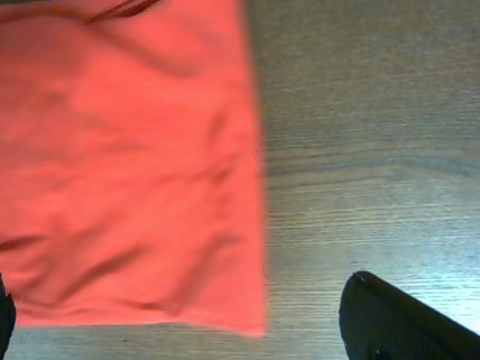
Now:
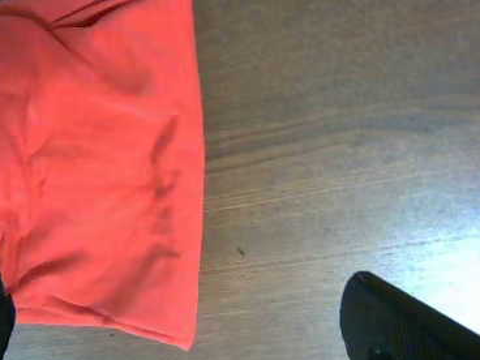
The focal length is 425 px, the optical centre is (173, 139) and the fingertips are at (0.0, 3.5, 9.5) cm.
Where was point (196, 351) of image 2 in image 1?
out of view
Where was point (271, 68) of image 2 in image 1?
[316, 95]
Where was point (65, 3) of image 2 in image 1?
out of view
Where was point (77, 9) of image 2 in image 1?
[124, 2]
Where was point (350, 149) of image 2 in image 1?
[386, 184]
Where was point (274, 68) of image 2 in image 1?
[319, 95]
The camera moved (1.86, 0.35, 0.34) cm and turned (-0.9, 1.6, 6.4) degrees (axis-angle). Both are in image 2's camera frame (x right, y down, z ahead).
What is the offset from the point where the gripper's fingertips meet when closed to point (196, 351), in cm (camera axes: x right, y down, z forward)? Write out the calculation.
In image 1: out of view, so can't triangulate
Depth ≈ 31.0 cm
Right of the camera = (x − centre x) × depth / focal length = (196 − 173) × 31.0 / 425 = 1.7 cm
Down from the camera = (y − centre y) × depth / focal length = (351 − 139) × 31.0 / 425 = 15.5 cm
Offset = (right, down, depth) − fingertips = (1.7, 15.5, 31.0) − (0.0, 3.5, 9.5) = (1.7, 12.0, 21.5) cm
Between the fingers? no
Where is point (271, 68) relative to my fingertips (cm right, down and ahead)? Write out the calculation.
In image 1: (316, 95)
Lens distortion: small
Corrected for the turn = (316, 95) rotated by (0.9, -1.6, -6.4) degrees = (297, 74)
Shift in x = 297 − 271 = 26 px
Pixels from centre = 297 − 173 = 124 px
Depth = (focal length × move right − pixels from centre × move ahead) / shift = (425 × 1.86 − 124 × 0.34) / 26 = (790.5 − 42.16) / 26 = 748.34 / 26 = 28.8 cm
Right of the camera = (x − centre x) × depth / focal length = (271 − 173) × 28.8 / 425 = 6.6 cm
Down from the camera = (y − centre y) × depth / focal length = (68 − 139) × 28.8 / 425 = -4.8 cm
Offset = (right, down, depth) − fingertips = (6.6, -4.8, 28.8) − (0.0, 3.5, 9.5) = (6.6, -8.3, 19.3) cm
Between the fingers? no
